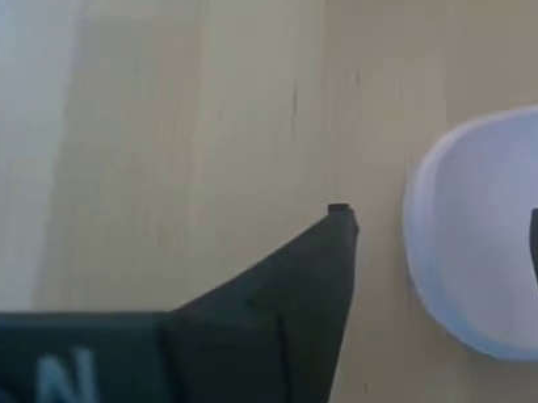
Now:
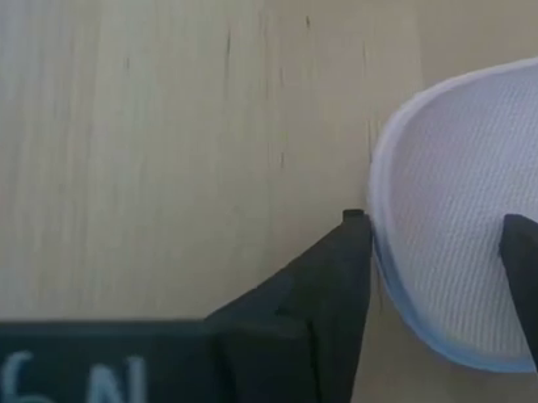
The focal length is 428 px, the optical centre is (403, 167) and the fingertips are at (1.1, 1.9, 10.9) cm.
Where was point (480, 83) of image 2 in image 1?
[502, 122]
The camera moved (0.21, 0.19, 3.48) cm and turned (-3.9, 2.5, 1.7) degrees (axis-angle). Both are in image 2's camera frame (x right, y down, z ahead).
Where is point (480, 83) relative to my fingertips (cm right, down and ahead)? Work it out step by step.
Same point in image 1: (502, 122)
Lens distortion: small
With the camera's turn undone = (502, 122) rotated by (3.9, -2.5, -1.7) degrees = (482, 90)
Parallax in y = 90 - 83 = 7 px, too small to triangulate
Depth ≈ 12.5 cm
Right of the camera = (x - centre x) * depth / focal length = (480 - 403) * 12.5 / 428 = 2.2 cm
Down from the camera = (y - centre y) * depth / focal length = (83 - 167) * 12.5 / 428 = -2.5 cm
From the fingertips = (right, down, depth) - fingertips = (2.2, -2.5, 12.5) - (1.1, 1.9, 10.9) = (1.1, -4.4, 1.6) cm
Would closing now pinch that exact spot? no
